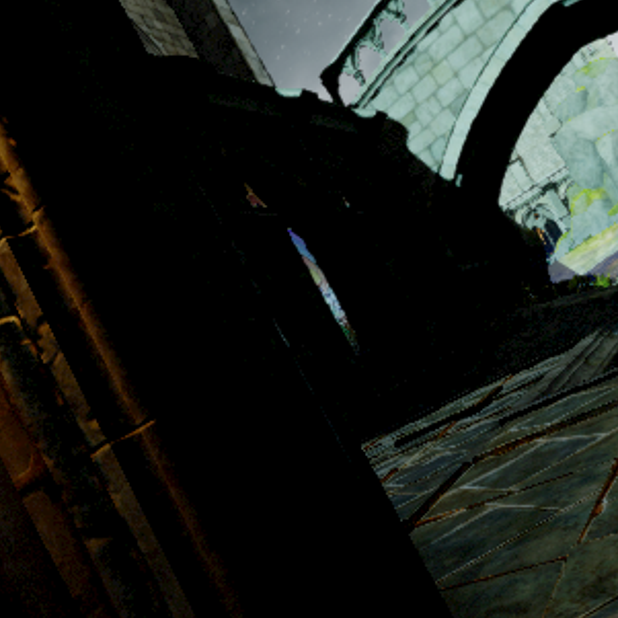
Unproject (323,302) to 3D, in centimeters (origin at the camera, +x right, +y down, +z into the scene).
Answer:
(14, -1, 946)

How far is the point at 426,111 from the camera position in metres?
15.4

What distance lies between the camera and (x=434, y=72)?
49.9 feet

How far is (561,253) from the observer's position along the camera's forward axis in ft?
165

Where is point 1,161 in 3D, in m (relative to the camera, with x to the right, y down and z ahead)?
(-0.65, -0.30, 1.36)

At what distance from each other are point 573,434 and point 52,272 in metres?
2.38

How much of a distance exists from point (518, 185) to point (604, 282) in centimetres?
3694

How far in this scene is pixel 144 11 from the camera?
55.1 ft

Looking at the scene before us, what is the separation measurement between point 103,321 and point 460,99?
14808mm

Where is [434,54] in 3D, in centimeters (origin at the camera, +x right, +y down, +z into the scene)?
(247, -518, 1518)

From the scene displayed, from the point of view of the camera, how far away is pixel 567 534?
5.76ft

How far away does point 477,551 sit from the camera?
6.43 feet

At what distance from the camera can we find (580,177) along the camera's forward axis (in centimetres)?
4901

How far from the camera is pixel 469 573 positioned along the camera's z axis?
1.80 metres

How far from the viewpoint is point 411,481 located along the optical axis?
3701 millimetres
